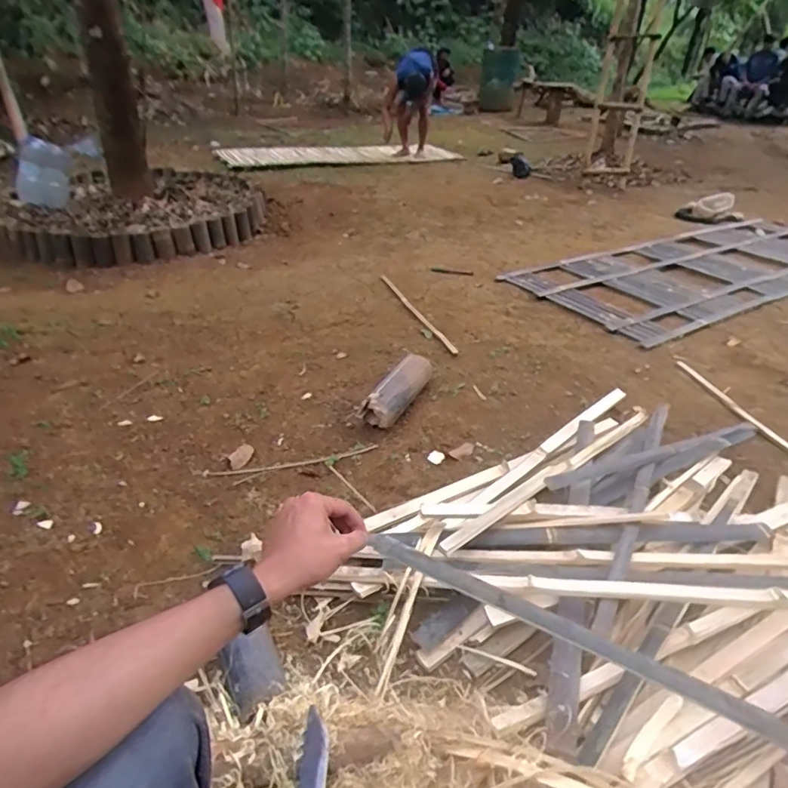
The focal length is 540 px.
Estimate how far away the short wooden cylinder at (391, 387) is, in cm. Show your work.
Opposite edges: (425, 357), (368, 424)
Real size ≈ 26.4 cm
Size in the image = sqrt((425 - 368)^2 + (424 - 357)^2) = 88 px
Depth = focal length * real size / size in the image = 540 * 26.4 / 88 = 162.0 cm
